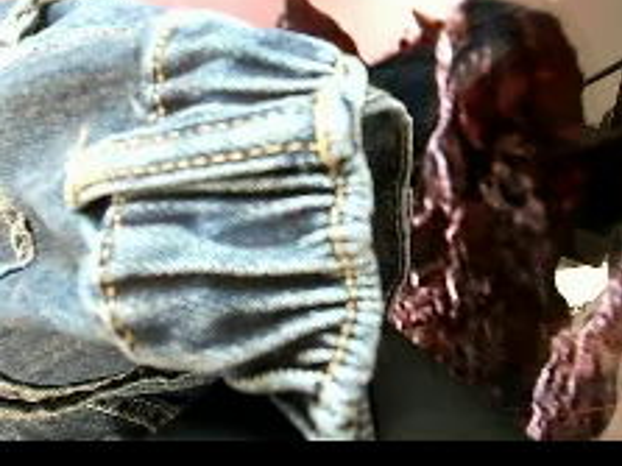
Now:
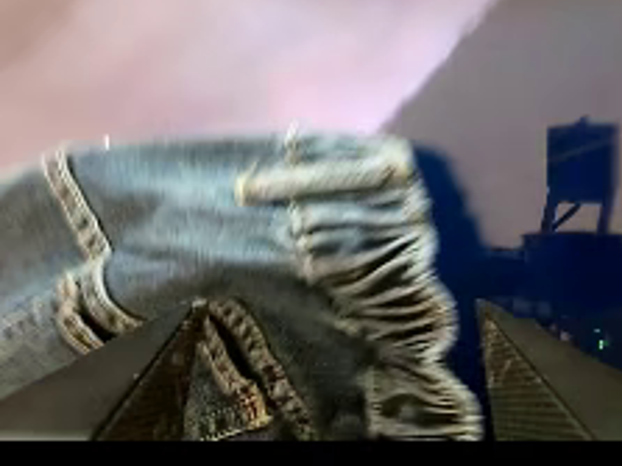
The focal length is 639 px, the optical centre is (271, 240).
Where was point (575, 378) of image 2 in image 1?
on the gripper
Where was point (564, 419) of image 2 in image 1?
on the gripper
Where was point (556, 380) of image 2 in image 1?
on the gripper
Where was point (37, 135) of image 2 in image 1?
out of view
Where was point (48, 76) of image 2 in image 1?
out of view
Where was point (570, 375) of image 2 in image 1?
on the gripper
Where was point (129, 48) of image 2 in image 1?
out of view
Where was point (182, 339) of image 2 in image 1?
on the gripper
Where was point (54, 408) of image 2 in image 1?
on the gripper
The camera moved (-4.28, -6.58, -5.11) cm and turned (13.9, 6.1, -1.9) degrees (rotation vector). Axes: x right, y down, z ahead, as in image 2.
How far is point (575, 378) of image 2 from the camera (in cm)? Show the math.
Same point in image 1: it moves with the camera, so can't triangulate
Estimated depth ≈ 12.1 cm
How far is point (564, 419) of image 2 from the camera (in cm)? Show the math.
Same point in image 1: it moves with the camera, so can't triangulate
Estimated depth ≈ 11.9 cm
